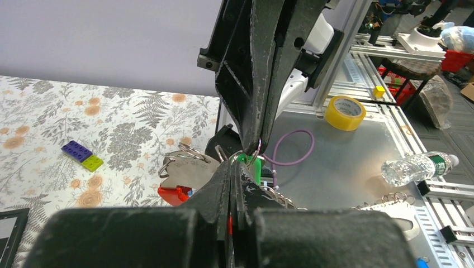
will need to grip the tape roll at x=345, y=113, how wide is it
Measure in millimeters. Format: JSON
=> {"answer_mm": 103}
Is the bottle at x=416, y=167 small enough across to fit a 100 mm opening? Format: JSON
=> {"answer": true}
Can you tell me whether the bottle at x=416, y=167 or the tape roll at x=345, y=113 is closer to the camera? Format: JSON
=> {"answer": "bottle"}
